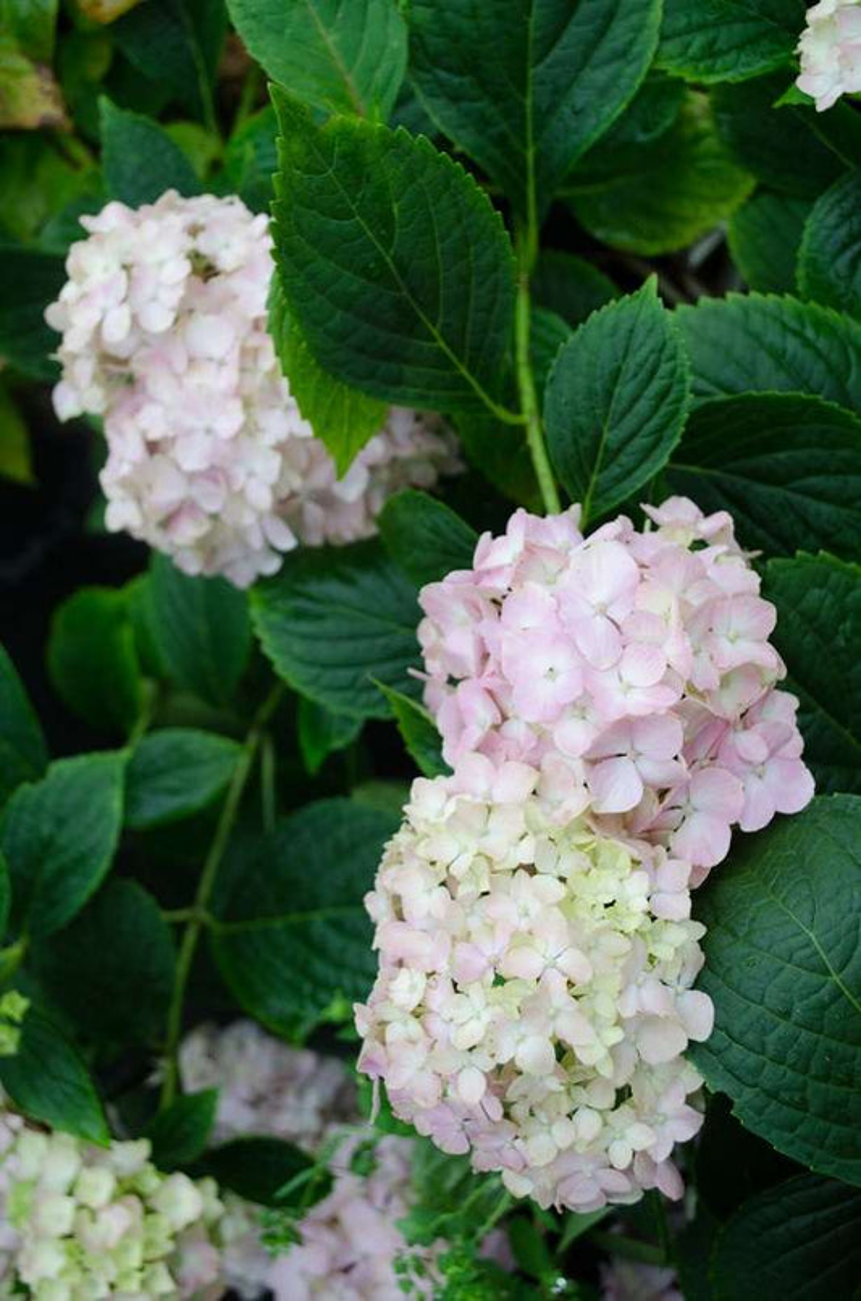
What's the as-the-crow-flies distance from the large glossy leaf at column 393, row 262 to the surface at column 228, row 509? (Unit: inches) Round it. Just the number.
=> 5
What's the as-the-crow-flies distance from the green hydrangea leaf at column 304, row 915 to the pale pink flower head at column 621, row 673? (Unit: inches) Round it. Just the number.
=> 13
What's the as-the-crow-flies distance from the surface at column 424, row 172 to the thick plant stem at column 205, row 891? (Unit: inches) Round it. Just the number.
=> 16
